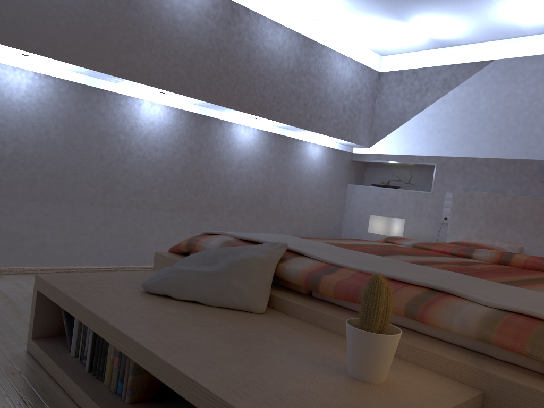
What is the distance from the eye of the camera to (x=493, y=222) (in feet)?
13.4

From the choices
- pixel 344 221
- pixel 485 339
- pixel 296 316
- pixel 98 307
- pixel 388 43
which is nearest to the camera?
pixel 485 339

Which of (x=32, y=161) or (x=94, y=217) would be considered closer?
(x=32, y=161)

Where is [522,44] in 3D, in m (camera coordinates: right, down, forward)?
(2.19, -1.40, 4.12)

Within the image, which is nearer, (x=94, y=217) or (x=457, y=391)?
(x=457, y=391)

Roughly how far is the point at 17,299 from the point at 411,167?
3.99 m

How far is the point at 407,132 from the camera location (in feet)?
15.9

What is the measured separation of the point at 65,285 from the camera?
174cm

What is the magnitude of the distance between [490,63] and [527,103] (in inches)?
21.1

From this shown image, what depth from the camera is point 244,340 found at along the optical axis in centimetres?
138

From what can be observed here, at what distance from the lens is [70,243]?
328 centimetres

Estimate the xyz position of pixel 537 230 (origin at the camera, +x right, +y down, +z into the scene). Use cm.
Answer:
(216, 22, 382)

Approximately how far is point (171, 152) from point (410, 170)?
2.70m

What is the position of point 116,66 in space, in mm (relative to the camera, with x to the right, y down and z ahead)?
(-1038, -918, 3136)

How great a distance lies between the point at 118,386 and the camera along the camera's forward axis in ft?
4.81

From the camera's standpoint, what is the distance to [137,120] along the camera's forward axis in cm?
352

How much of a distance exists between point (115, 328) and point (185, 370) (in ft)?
1.11

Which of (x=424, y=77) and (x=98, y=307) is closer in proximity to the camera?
(x=98, y=307)

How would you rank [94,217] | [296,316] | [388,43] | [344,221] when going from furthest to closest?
[344,221] → [388,43] → [94,217] → [296,316]

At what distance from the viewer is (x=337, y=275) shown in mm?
1776

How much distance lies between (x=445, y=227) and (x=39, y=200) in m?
3.49

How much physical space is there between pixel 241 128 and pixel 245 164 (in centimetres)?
32

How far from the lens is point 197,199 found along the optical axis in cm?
396
